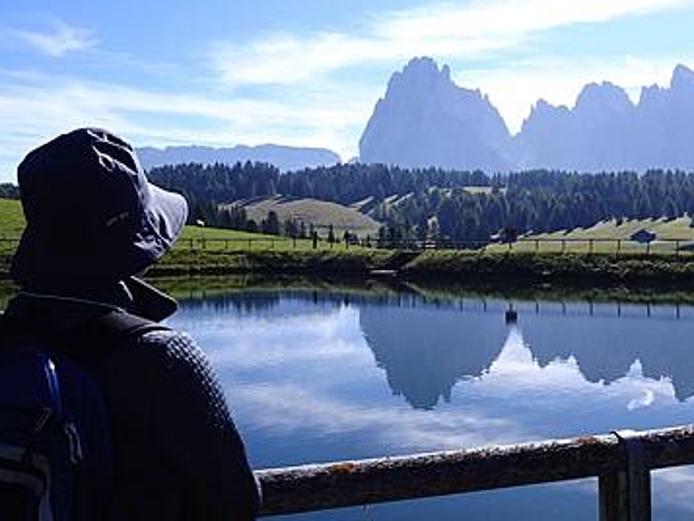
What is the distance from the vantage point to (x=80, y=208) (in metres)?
2.10

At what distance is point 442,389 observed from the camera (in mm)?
25268

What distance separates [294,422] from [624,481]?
16998 mm

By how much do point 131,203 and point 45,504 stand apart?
27.4 inches

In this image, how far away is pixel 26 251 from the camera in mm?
2173

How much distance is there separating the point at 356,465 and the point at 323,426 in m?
16.9

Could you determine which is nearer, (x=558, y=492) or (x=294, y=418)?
(x=558, y=492)

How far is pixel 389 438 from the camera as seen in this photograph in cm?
1833

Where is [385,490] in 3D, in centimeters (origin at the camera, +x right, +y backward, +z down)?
(12, -287, 71)

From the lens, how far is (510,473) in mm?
2995

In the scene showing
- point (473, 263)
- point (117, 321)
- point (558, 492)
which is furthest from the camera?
point (473, 263)

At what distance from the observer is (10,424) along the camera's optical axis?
1.82 metres

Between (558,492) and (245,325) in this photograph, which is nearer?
(558,492)

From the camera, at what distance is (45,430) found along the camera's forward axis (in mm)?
1833

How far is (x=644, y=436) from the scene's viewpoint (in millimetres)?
3122

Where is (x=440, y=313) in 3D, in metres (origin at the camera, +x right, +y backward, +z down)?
(4.79, -47.12, 2.73)

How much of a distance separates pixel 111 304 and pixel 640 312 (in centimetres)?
4611

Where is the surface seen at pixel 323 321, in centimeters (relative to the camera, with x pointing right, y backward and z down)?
(-107, -4393, 288)

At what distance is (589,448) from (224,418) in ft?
4.95

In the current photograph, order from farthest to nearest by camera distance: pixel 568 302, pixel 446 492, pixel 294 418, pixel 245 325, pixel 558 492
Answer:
pixel 568 302, pixel 245 325, pixel 294 418, pixel 558 492, pixel 446 492

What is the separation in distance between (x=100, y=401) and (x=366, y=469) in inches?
44.7

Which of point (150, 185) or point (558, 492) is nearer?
point (150, 185)

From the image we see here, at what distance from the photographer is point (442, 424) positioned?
65.3 feet
